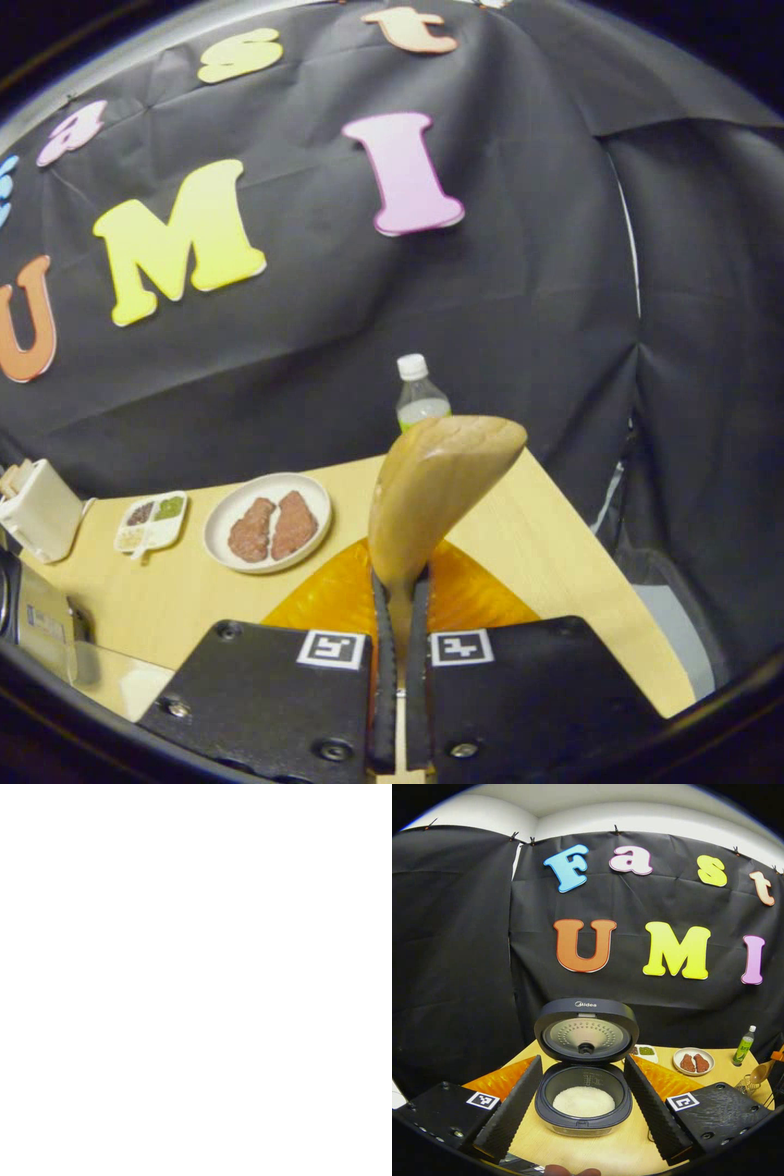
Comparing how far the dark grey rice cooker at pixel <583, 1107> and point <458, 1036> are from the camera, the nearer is the dark grey rice cooker at pixel <583, 1107>.
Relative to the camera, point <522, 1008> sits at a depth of 99 centimeters.
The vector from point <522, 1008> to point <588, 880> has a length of 90 centimeters.
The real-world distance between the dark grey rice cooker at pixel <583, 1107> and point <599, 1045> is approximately 20 centimeters.
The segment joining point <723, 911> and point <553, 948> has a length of 92 centimeters.
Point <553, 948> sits 89 centimeters from the camera.
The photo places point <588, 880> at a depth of 78 centimeters.
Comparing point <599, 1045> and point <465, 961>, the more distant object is point <465, 961>.
